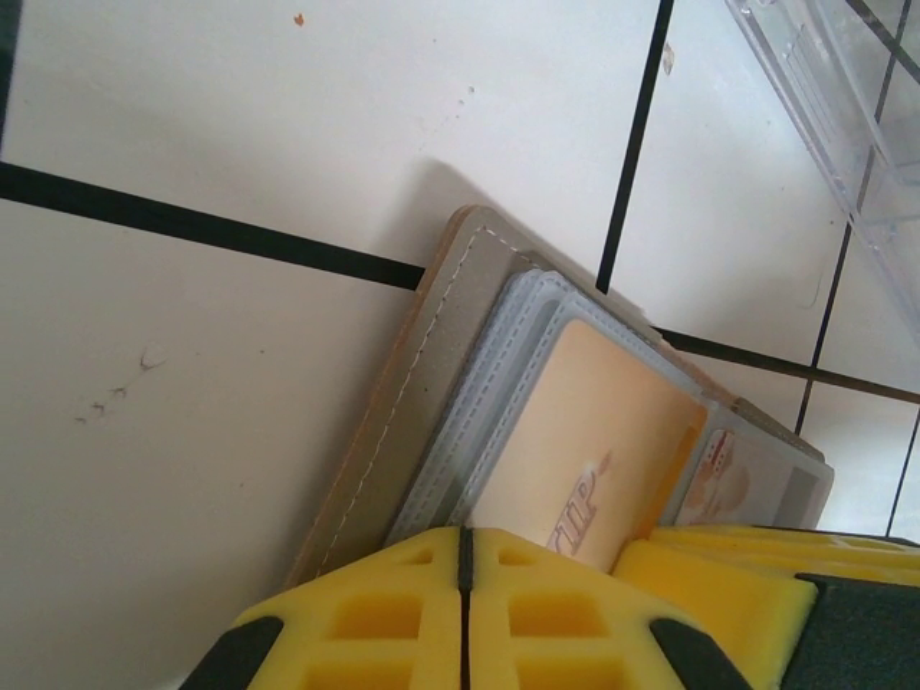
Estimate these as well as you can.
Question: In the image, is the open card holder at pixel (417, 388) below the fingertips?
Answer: nope

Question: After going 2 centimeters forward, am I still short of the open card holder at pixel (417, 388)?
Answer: nope

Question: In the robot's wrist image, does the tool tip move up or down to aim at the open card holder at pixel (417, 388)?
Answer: up

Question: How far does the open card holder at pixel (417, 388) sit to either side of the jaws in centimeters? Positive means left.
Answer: 0.8

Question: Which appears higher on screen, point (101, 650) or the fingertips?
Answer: the fingertips

